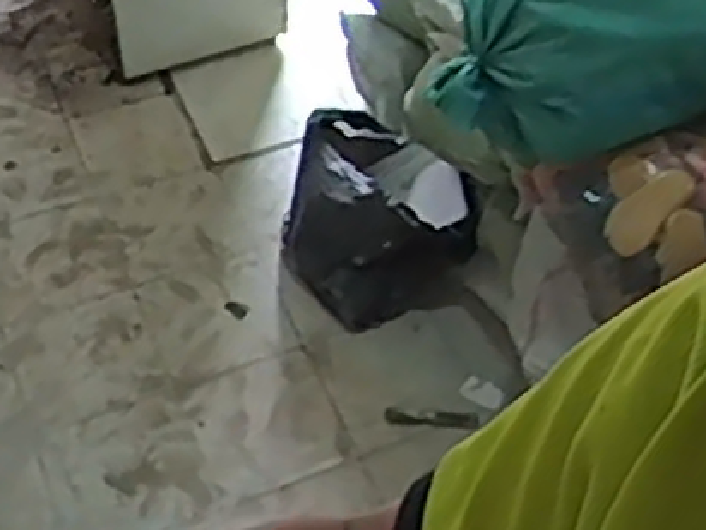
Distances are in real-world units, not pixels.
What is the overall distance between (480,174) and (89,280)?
2.956ft

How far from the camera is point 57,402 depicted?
2.252 meters

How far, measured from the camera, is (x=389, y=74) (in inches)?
108.34

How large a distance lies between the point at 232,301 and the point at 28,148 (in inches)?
28.26

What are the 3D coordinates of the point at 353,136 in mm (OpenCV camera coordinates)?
(1, -297, 2579)

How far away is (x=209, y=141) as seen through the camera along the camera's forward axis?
108.94 inches

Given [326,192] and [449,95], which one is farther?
[326,192]

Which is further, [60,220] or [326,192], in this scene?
[60,220]

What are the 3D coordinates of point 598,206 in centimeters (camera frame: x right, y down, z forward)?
(35.0, -8.3, 160.4)

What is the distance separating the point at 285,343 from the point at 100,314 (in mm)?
404

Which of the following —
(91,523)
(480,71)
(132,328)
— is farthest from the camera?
(132,328)

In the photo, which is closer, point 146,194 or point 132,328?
point 132,328

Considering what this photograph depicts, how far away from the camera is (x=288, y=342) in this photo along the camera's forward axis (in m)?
2.449

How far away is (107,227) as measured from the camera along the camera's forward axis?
2.650 metres

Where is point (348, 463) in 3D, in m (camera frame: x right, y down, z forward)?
(-0.009, 0.399, 2.270)

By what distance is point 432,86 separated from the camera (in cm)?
162.4

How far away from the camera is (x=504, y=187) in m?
2.068

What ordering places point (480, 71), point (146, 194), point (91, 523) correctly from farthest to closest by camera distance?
point (146, 194)
point (91, 523)
point (480, 71)

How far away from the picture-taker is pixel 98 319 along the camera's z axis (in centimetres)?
240.3

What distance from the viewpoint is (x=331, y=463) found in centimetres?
225.2

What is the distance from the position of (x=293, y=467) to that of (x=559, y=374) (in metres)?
1.925

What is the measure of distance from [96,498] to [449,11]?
1117 mm

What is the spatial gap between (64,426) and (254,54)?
1.074m
